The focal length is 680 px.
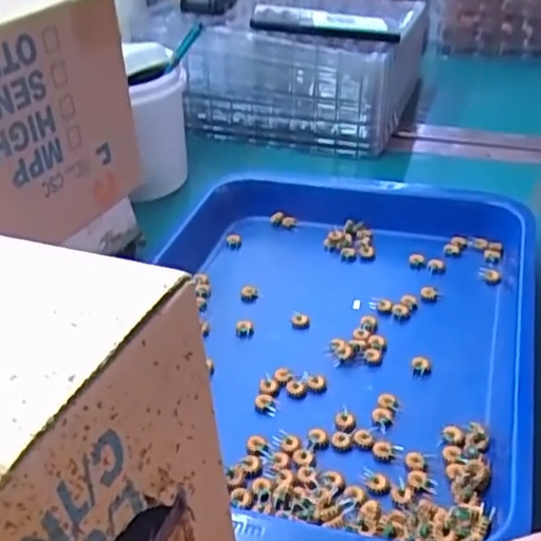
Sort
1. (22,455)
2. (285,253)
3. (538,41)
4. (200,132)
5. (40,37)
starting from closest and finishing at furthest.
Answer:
(22,455), (40,37), (285,253), (200,132), (538,41)

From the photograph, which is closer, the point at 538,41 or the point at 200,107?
the point at 200,107

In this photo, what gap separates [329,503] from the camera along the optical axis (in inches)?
14.71

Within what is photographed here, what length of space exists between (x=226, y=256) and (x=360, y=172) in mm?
224

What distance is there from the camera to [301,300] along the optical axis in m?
0.54

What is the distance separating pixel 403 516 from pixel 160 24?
611 millimetres

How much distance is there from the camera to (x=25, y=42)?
43.6cm

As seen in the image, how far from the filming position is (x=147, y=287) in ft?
0.57

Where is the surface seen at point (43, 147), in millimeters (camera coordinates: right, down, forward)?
(-151, -81, 468)

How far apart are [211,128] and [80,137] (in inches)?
12.29

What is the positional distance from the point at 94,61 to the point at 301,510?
1.109ft

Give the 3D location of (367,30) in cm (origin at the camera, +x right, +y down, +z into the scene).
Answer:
(10.8, -26.4, 76.1)

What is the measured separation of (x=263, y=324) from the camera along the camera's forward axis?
0.52 metres

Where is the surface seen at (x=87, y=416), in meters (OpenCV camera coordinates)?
(-0.039, 0.032, 0.147)

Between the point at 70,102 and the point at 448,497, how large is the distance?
0.36 m

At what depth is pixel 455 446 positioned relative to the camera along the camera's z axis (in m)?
0.41

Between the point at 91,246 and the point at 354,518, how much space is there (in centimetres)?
30.7

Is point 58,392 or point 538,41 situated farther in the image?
point 538,41

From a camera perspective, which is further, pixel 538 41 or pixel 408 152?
pixel 538 41

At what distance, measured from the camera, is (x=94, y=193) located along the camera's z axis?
52.8 cm

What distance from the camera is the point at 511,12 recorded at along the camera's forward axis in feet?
3.31

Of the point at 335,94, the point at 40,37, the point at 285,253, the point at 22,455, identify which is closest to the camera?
the point at 22,455

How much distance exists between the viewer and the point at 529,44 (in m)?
1.01
